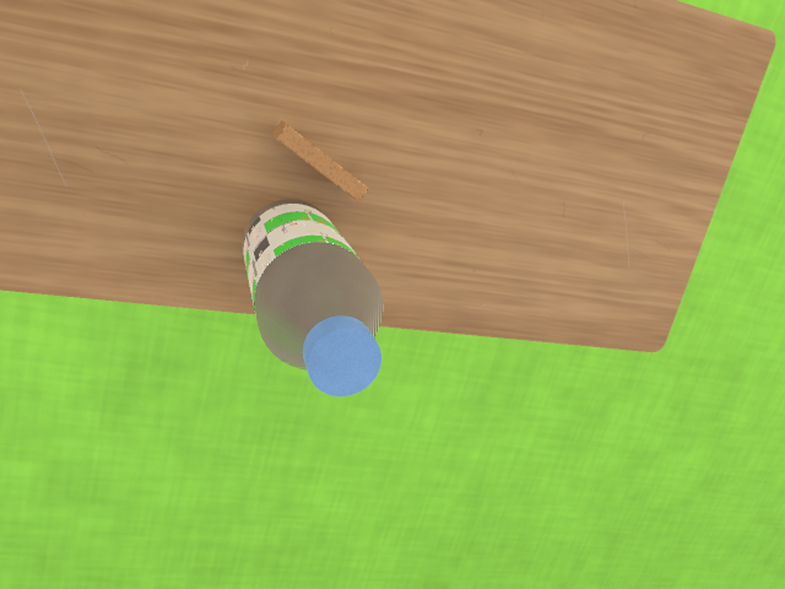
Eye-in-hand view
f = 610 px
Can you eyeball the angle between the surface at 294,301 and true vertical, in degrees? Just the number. 26
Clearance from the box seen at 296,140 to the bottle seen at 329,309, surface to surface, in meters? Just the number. 0.020
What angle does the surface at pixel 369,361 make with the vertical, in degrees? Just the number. 90
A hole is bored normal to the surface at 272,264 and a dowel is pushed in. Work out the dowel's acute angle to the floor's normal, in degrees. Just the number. 90
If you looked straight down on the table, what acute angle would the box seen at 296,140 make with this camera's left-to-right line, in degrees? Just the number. 40
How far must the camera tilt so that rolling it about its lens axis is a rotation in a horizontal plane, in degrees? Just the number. 26
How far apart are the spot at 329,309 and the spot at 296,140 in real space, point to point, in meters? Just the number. 0.139
